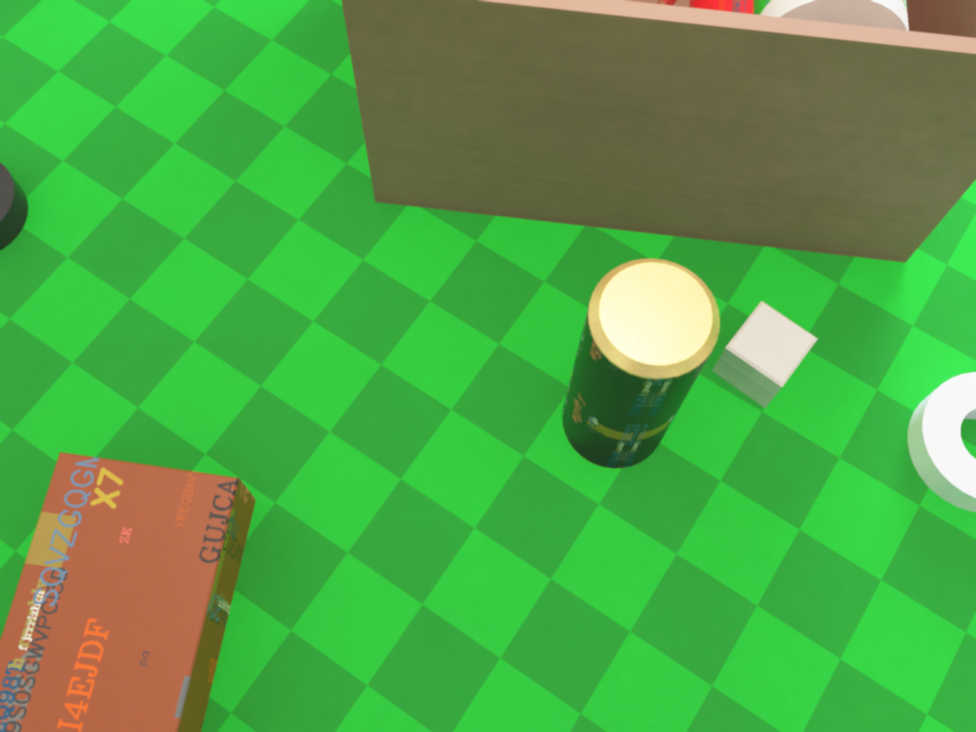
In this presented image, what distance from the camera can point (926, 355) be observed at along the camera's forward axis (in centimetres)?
54.5

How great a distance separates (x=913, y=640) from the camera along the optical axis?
0.488m

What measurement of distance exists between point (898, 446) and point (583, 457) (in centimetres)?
16.5

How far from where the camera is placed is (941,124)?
0.452 metres

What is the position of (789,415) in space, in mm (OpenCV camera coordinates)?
(158, 26, 531)

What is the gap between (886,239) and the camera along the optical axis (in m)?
0.546

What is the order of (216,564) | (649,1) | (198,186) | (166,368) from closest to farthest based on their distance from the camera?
(216,564) < (166,368) < (198,186) < (649,1)

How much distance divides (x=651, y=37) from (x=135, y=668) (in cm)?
34.8

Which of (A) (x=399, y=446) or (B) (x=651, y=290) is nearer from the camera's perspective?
(B) (x=651, y=290)

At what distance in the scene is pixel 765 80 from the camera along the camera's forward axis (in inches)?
17.33

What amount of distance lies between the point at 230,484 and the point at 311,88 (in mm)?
259

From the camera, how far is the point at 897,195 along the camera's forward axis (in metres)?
0.507

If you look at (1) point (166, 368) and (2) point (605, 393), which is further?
(1) point (166, 368)

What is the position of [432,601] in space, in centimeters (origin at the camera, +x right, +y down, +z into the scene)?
(-2.7, 11.4, 49.2)

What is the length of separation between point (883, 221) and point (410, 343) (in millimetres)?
257

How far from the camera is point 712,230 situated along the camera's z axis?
0.559m

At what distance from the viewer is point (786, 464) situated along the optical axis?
0.521 m
